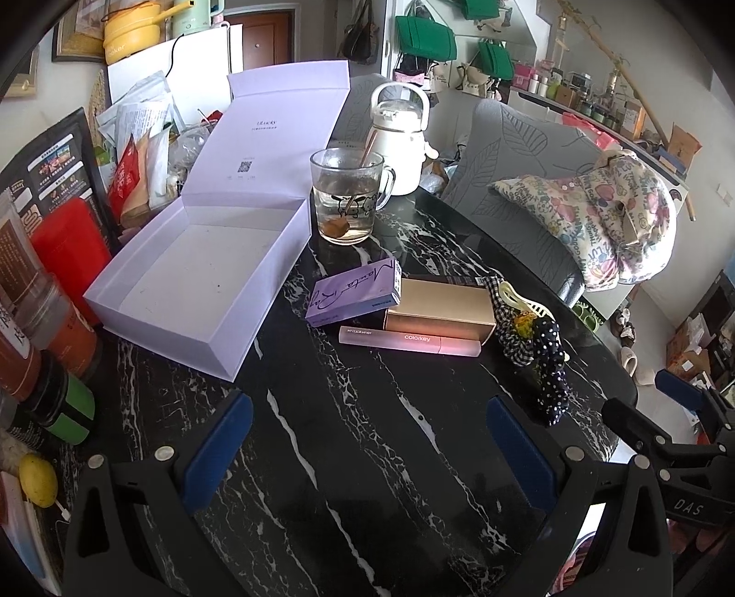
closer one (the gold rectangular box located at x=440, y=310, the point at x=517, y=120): gold rectangular box located at x=440, y=310
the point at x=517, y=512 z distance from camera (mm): 157
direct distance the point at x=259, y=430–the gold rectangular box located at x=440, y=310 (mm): 184
